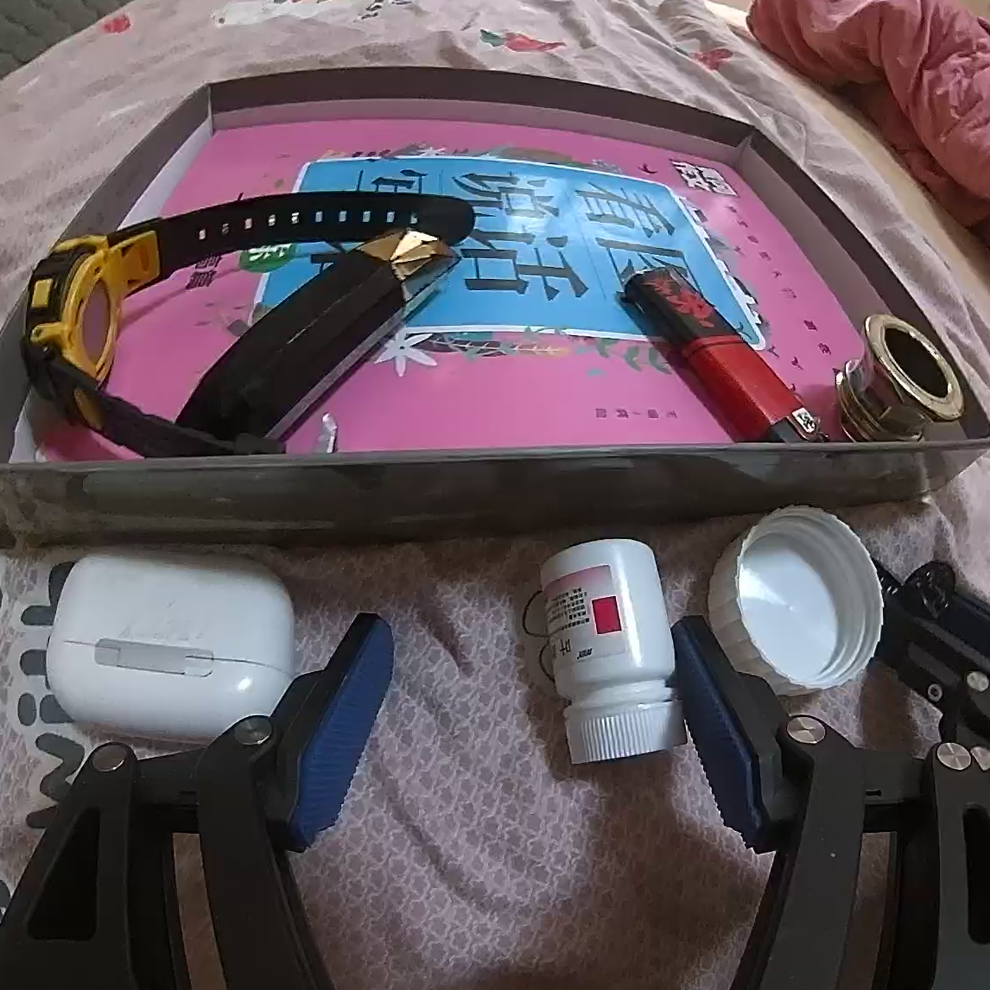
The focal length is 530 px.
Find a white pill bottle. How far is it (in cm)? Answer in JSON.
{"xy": [604, 600], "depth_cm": 10.7}
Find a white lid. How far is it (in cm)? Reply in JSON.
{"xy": [623, 729], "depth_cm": 9.7}
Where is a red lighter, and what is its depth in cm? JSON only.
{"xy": [758, 405], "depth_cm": 14.0}
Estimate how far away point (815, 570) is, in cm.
13.8
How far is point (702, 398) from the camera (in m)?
0.15
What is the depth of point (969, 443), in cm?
12.7
